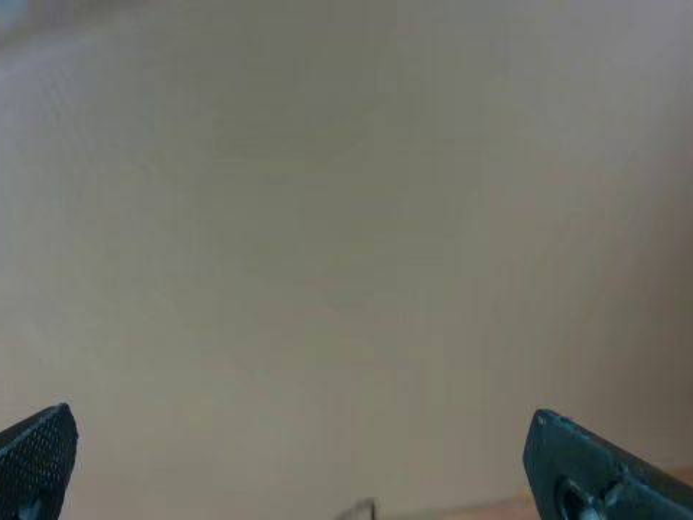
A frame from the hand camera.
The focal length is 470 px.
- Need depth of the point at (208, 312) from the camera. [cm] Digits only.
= 54.7
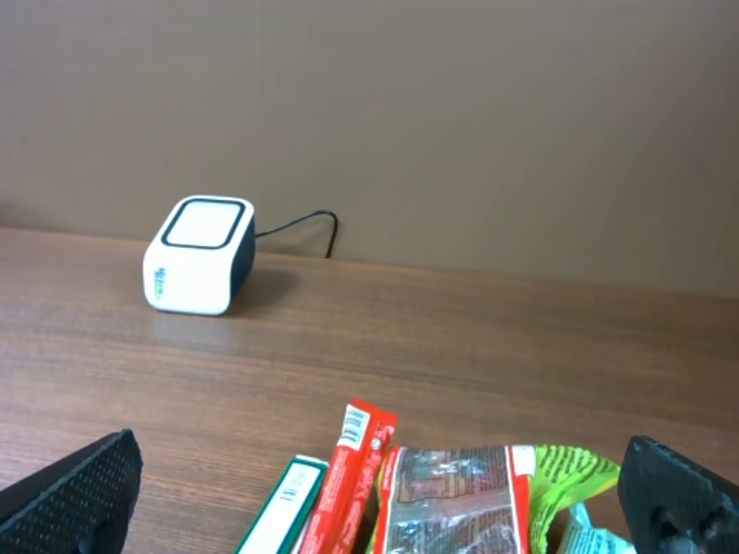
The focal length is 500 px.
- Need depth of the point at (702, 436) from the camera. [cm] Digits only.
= 37.5
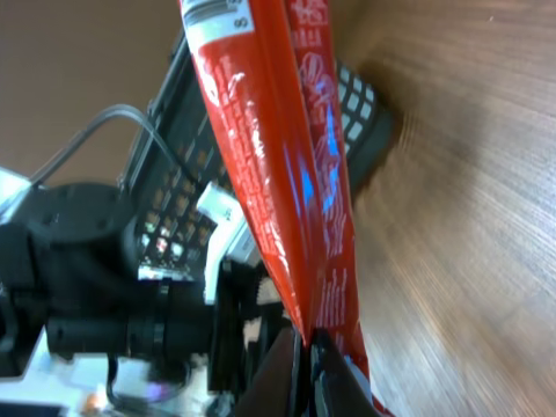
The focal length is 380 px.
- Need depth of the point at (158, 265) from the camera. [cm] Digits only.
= 48.6
